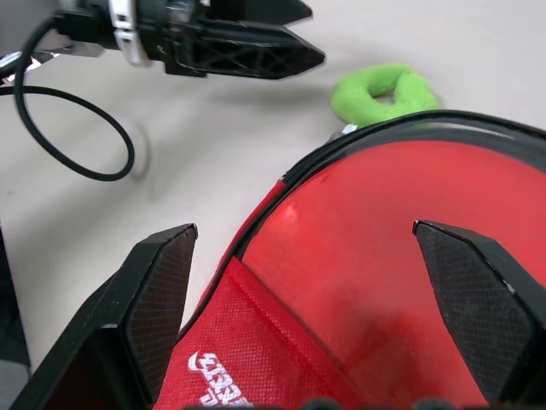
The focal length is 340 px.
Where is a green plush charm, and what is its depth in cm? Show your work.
Location: (353, 102)
Edges: (331, 105), (427, 82)
Span in the image = √((427 − 331)² + (105 − 82)²) = 99 px
Physical span ≈ 6.5 cm
Depth = focal length × physical span ÷ span in the image = 340 × 6.5 ÷ 99 = 22.3 cm
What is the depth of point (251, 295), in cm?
16.1
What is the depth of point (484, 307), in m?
0.07
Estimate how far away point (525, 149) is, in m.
0.17
